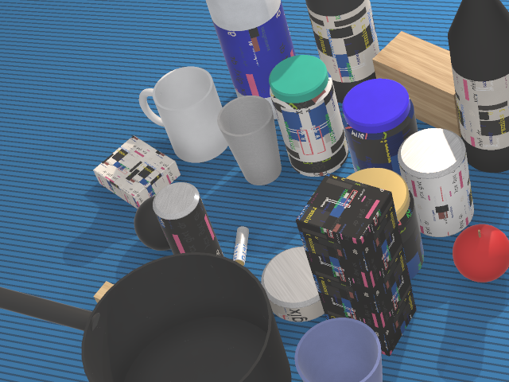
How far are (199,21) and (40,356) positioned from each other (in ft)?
1.887

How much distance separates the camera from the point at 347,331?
3.881 ft

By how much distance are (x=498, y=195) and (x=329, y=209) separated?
1.003ft

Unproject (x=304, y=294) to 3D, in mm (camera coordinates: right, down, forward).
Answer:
(54, 113, 1296)

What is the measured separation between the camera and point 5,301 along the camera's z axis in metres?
1.259

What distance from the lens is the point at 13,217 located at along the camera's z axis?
1525mm

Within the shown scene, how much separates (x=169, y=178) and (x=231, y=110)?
0.130 metres

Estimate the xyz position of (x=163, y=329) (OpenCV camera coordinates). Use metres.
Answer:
(-0.103, 0.157, 1.341)

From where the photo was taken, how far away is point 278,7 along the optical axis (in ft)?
4.709

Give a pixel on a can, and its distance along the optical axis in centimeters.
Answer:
(185, 220), 128.6 centimeters

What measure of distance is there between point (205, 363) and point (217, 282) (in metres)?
0.091

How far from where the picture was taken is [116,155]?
1.517 m

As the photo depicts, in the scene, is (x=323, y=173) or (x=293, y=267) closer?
(x=293, y=267)

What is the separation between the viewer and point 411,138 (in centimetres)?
130.8

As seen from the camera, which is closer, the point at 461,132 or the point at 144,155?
the point at 461,132

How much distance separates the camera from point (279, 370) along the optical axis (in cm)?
121.3

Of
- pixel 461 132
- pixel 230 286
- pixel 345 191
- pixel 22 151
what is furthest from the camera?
pixel 22 151

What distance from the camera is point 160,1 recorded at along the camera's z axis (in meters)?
1.752
